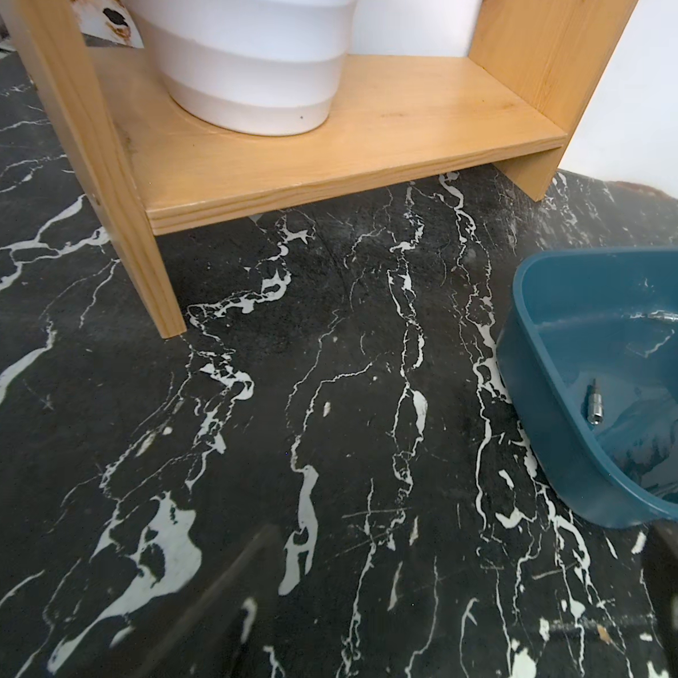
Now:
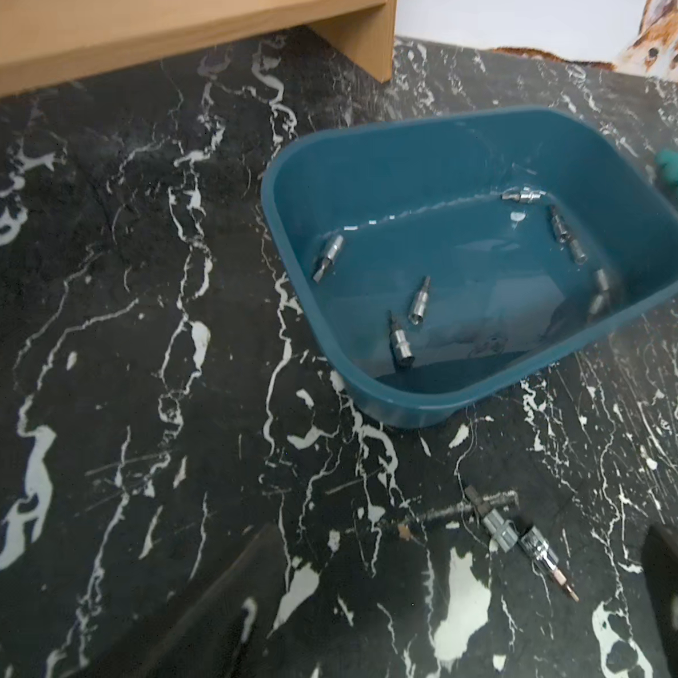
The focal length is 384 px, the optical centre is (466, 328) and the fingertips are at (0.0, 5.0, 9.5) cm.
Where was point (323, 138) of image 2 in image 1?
[545, 256]
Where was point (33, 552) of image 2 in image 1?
[306, 584]
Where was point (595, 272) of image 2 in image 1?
out of view
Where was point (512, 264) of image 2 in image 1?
[665, 380]
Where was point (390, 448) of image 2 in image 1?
[581, 543]
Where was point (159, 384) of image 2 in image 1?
[392, 443]
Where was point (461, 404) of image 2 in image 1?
out of view
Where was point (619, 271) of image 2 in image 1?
out of view
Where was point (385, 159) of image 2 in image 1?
[577, 276]
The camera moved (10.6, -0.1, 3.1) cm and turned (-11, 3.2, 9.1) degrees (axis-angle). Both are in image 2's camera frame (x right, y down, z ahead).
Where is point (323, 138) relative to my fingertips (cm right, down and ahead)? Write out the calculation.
In image 1: (545, 256)
Lens distortion: small
Corrected for the turn = (545, 256) rotated by (11, -3.2, -9.1) degrees = (508, 166)
Parallax in x = 508 - 323 = 185 px
Pixels from centre = 508 - 466 = 42 px
Depth = (focal length * move right - pixels from centre * move ahead) / parallax = (384 * 10.6 - 42 * 3.1) / 185 = (4070.4 - 130.2) / 185 = 3940.2 / 185 = 21.3 cm
Right of the camera ≈ -7.9 cm
Down from the camera ≈ -9.9 cm
Offset = (right, down, depth) - fingertips = (-7.9, -9.9, 21.3) - (0.0, 5.0, 9.5) = (-7.9, -14.9, 11.8) cm
Between the fingers? no
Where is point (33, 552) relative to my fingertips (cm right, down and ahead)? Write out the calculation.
In image 1: (306, 584)
Lens distortion: small
Corrected for the turn = (306, 584) rotated by (11, -3.2, -9.1) degrees = (332, 514)
Parallax in x = 332 - 33 = 299 px
Pixels from centre = 332 - 466 = -134 px
Depth = (focal length * move right - pixels from centre * move ahead) / parallax = (384 * 10.6 - (-134) * 3.1) / 299 = (4070.4 - (-415.4)) / 299 = 4485.8 / 299 = 15.0 cm
Right of the camera ≈ -17.0 cm
Down from the camera ≈ 8.3 cm
Offset = (right, down, depth) - fingertips = (-17.0, 8.3, 15.0) - (0.0, 5.0, 9.5) = (-17.0, 3.3, 5.5) cm
Between the fingers? no
